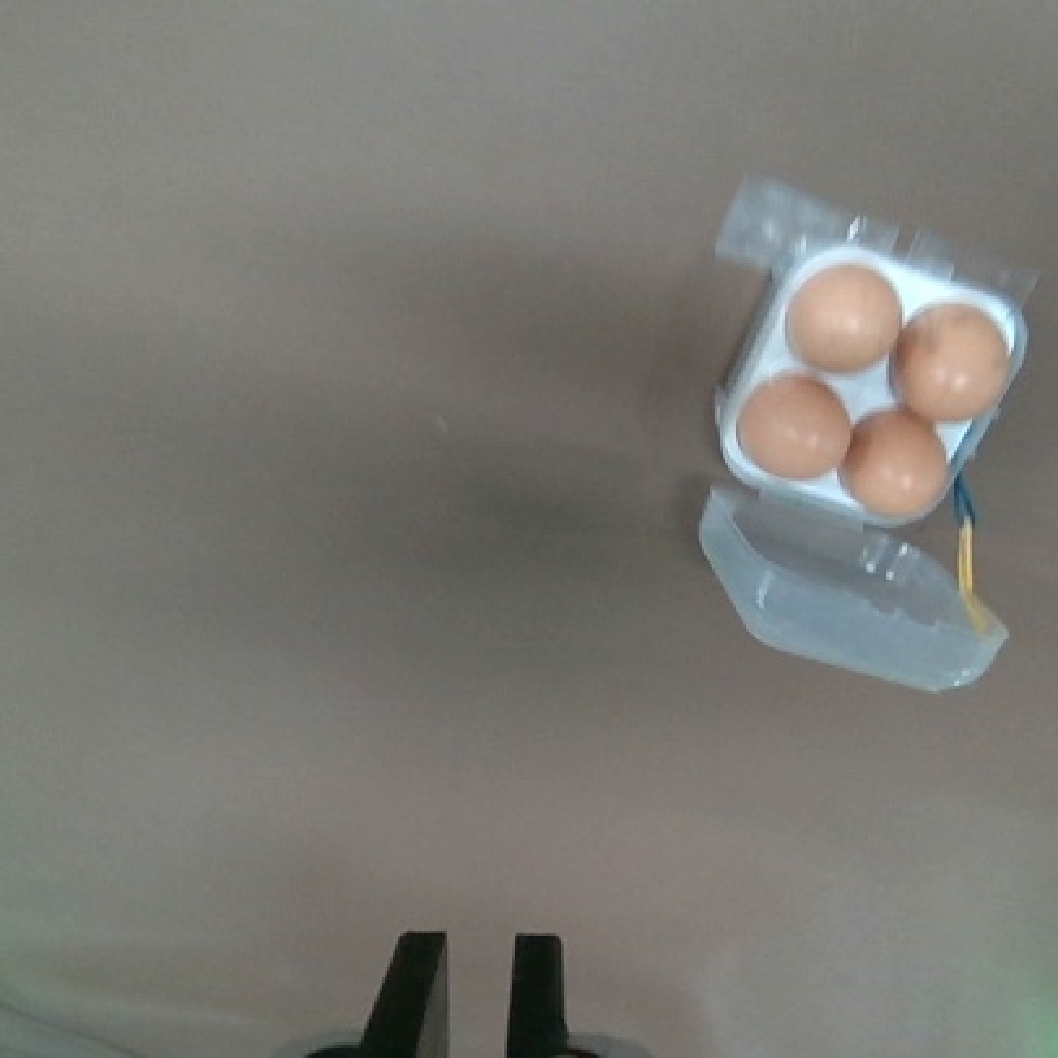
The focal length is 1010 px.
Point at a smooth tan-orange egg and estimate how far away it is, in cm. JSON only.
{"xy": [955, 354], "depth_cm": 37.6}
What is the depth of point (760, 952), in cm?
62.9
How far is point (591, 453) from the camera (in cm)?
44.9
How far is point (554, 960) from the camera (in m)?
0.15
